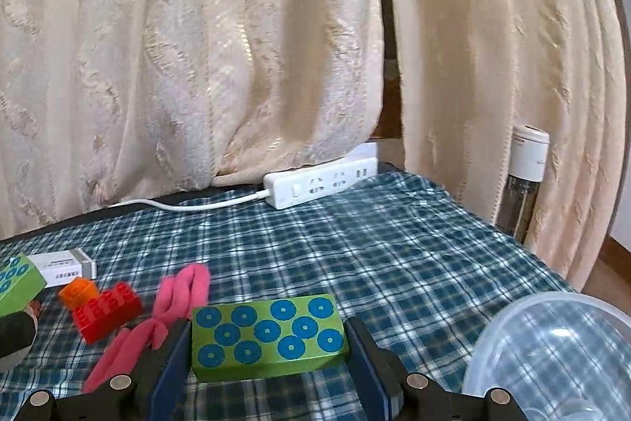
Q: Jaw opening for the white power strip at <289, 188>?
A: About 4.6cm, judging by the image.
